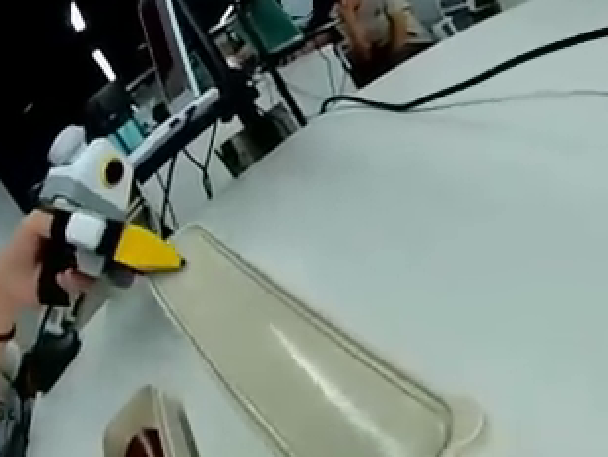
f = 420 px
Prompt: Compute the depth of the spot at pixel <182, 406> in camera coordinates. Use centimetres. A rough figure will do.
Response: approx. 23cm

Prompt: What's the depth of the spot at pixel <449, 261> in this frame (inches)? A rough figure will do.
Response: approx. 7in

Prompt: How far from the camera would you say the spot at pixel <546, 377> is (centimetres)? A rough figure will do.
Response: approx. 11cm

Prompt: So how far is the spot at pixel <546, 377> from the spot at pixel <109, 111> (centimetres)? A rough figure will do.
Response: approx. 411cm

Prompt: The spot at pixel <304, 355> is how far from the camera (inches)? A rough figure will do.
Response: approx. 7in

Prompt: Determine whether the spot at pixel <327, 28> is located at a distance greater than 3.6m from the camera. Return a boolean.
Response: false

